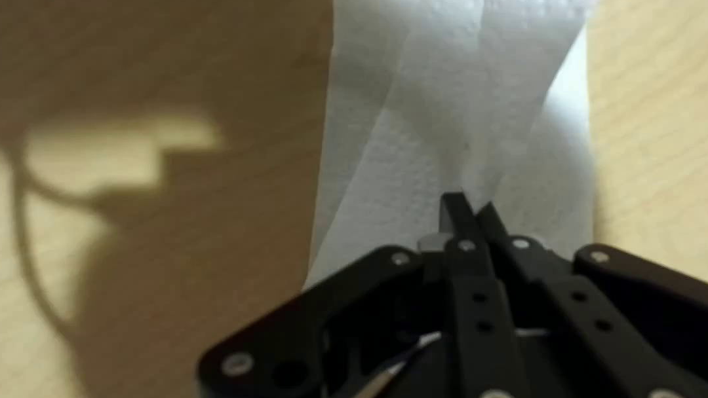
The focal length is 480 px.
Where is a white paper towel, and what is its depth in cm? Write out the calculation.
Location: (497, 23)
Endpoints: (328, 113), (585, 117)
Size in the image = √((585 - 328)² + (117 - 113)²) = 257 px
Actual size ≈ 9.8 cm
Depth = focal length × actual size / size in the image = 480 × 9.8 / 257 = 18.3 cm
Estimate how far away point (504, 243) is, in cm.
13.2
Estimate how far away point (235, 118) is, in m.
0.180
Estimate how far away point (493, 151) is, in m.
0.176
